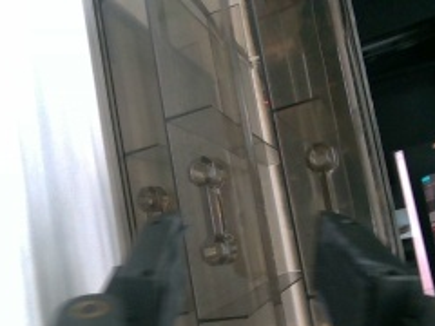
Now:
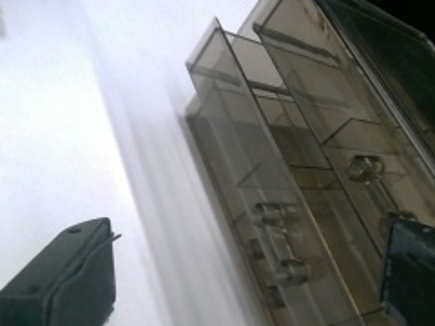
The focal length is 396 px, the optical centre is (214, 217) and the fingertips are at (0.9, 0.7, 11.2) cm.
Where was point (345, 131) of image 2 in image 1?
[305, 107]
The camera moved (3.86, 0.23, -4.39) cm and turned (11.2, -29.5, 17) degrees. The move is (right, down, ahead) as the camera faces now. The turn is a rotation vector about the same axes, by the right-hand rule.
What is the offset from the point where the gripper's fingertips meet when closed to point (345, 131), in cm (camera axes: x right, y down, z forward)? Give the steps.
In image 1: (305, 107)
Lens distortion: small
Without the rotation = (305, 107) rotated by (-11.2, 29.5, -17) degrees = (521, 108)
Parallax in x = 521 - 345 = 176 px
Pixels from centre = 521 - 214 = 307 px
Depth = (focal length * move right - pixels from centre * move ahead) / parallax = (396 * 3.86 - 307 * (-4.39)) / 176 = (1528.56 - (-1347.73)) / 176 = 2876.29 / 176 = 16.3 cm
Right of the camera = (x - centre x) * depth / focal length = (345 - 214) * 16.3 / 396 = 5.4 cm
Down from the camera = (y - centre y) * depth / focal length = (131 - 217) * 16.3 / 396 = -3.5 cm
Offset = (right, down, depth) - fingertips = (5.4, -3.5, 16.3) - (0.9, 0.7, 11.2) = (4.5, -4.2, 5.1) cm
Between the fingers? no
